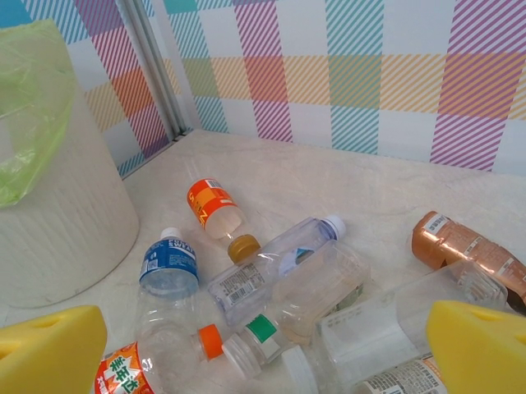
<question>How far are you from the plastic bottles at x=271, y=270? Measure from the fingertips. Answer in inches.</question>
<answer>10.3 in.</answer>
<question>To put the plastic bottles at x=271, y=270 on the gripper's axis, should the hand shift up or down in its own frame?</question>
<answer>Down.</answer>
